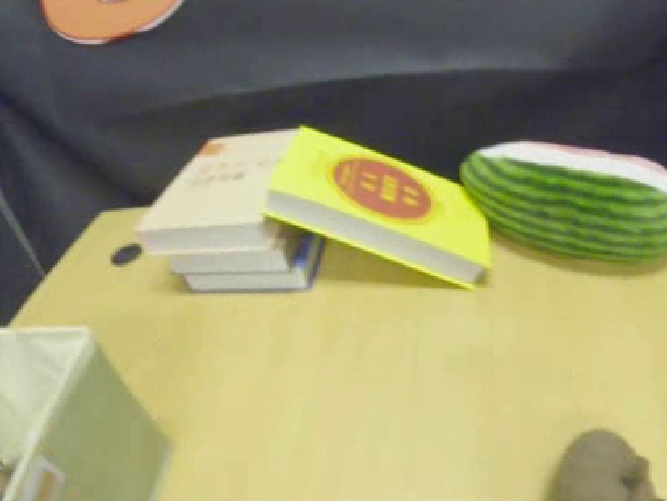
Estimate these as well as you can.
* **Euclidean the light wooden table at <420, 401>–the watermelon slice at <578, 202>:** 306 millimeters
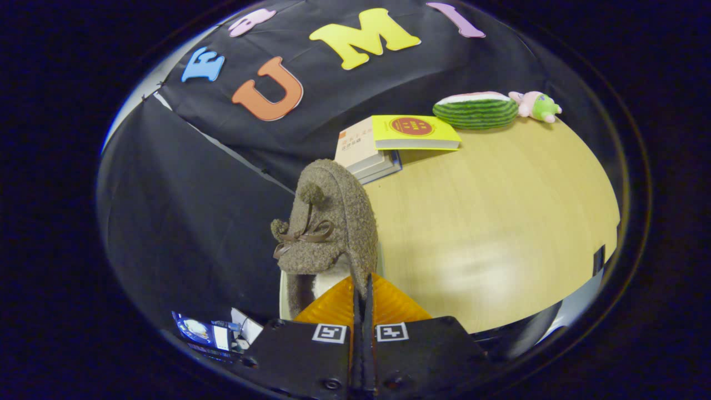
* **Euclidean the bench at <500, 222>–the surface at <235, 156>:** 1175 millimeters
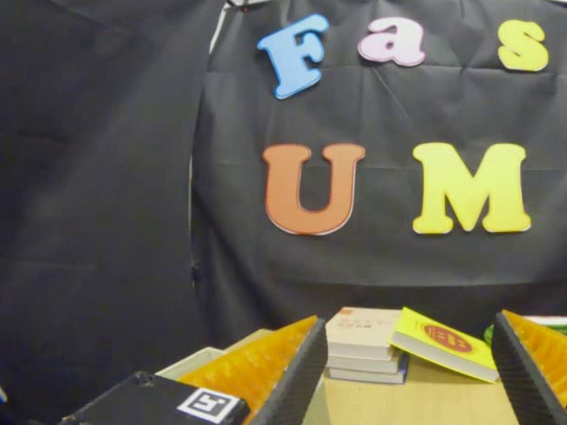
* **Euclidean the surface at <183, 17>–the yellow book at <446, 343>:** 1438 millimeters
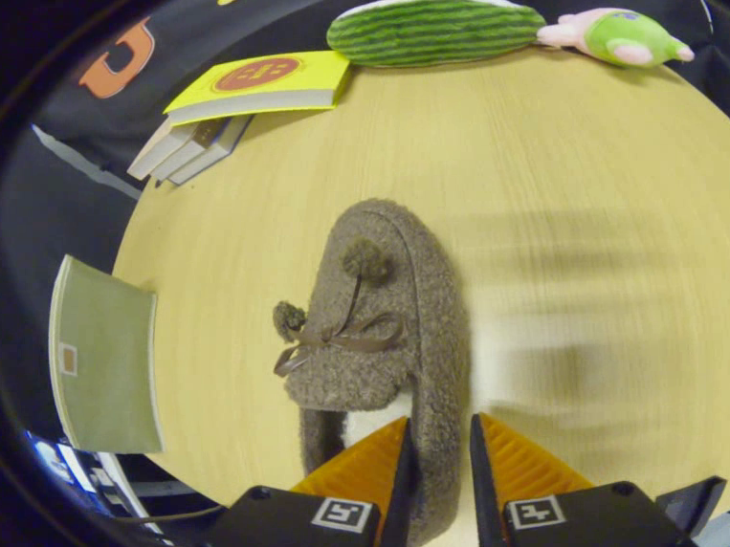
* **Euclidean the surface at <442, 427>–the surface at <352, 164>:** 283 millimeters
